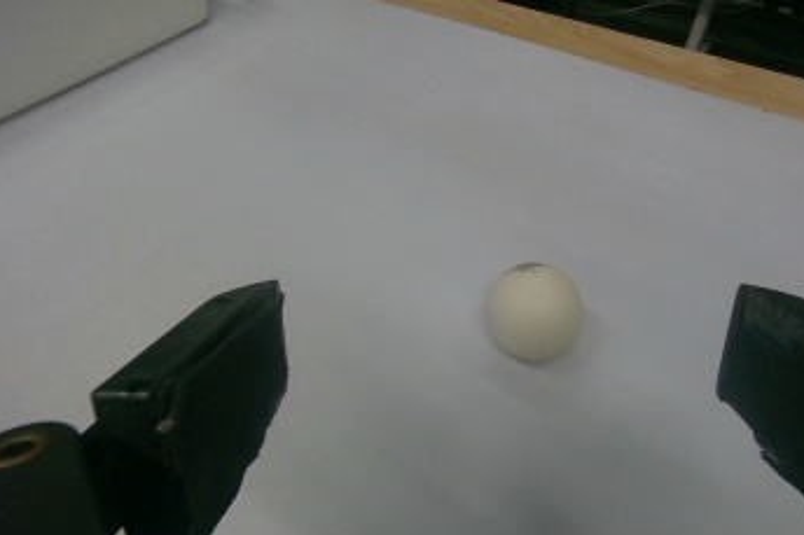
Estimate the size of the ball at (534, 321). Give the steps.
True size ≈ 4.0 cm
Opposite edges: (534, 262), (534, 363)
Apparent size = 363 - 262 = 101 px
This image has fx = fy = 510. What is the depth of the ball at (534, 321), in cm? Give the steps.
Depth = focal length × true size / apparent size = 510 × 4.0 / 101 = 20.2 cm
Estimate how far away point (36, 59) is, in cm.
33.3
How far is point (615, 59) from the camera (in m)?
0.425
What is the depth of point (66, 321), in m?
0.239
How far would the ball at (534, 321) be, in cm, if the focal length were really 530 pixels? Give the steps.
Depth = focal length × true size / apparent size = 530 × 4.0 / 101 = 21.0 cm
